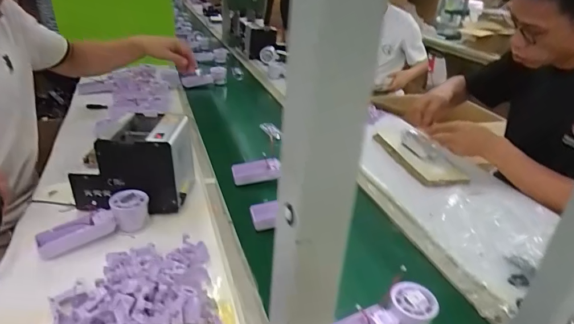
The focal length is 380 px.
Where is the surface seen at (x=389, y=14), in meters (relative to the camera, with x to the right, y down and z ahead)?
(0.416, -0.600, 1.553)

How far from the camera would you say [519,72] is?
1.057 metres

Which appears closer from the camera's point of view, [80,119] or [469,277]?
[469,277]

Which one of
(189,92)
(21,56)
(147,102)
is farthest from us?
(189,92)

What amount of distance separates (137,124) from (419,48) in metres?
1.484

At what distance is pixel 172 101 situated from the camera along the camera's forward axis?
1.211 m

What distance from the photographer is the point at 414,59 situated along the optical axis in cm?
185.2

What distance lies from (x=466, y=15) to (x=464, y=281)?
7.803 feet

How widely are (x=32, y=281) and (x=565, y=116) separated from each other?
3.828ft

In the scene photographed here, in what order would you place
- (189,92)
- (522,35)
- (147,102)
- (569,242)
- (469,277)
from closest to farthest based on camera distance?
(569,242)
(469,277)
(522,35)
(147,102)
(189,92)

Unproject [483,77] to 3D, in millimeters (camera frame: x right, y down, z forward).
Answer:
(559, -239, 1083)

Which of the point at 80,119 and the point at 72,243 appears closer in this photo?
the point at 72,243

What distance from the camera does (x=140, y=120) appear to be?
2.448 feet

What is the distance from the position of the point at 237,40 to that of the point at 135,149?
70.87 inches

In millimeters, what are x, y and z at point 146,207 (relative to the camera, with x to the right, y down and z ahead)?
(-239, 78, 645)

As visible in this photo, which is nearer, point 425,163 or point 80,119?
point 425,163

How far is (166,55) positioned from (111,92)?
38.4cm

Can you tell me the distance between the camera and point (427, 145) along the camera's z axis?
93.6 cm

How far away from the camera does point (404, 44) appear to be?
1750 millimetres

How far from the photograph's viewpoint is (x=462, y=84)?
1097 mm

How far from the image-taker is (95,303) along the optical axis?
1.520 ft

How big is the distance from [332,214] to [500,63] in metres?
0.947

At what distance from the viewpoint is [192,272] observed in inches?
21.44
